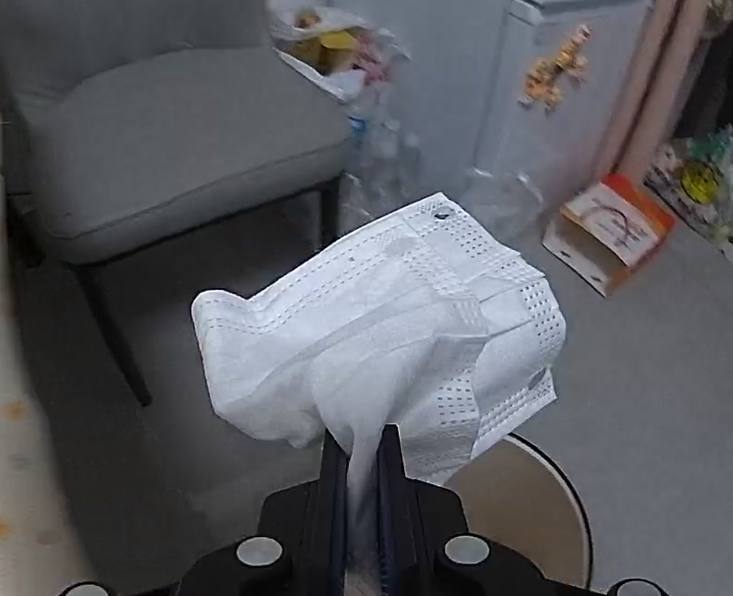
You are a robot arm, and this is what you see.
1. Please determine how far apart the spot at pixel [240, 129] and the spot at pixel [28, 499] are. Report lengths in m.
about 0.647m
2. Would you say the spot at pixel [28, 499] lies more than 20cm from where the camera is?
no
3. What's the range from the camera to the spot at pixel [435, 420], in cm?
about 12.9cm
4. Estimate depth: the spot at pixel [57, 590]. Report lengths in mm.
about 120mm
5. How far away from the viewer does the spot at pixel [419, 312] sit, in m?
about 0.136m
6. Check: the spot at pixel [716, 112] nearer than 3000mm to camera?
yes
